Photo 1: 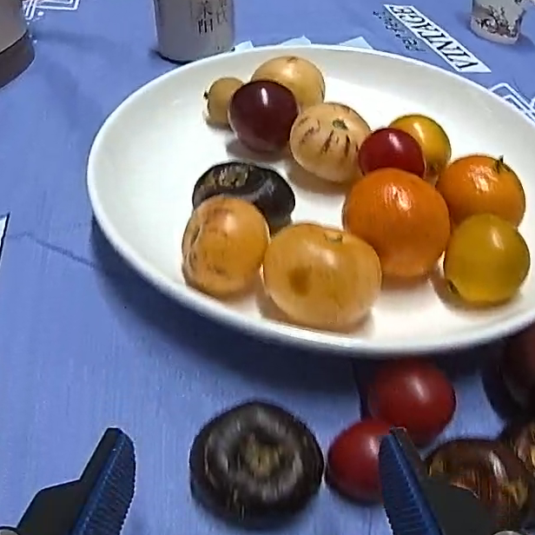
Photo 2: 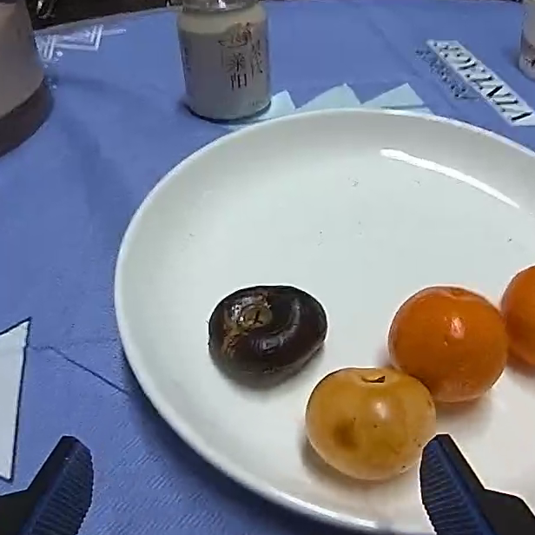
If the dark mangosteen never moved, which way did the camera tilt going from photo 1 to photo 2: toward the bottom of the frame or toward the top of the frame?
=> Toward the bottom of the frame
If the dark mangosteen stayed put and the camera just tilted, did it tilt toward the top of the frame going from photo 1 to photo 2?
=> No
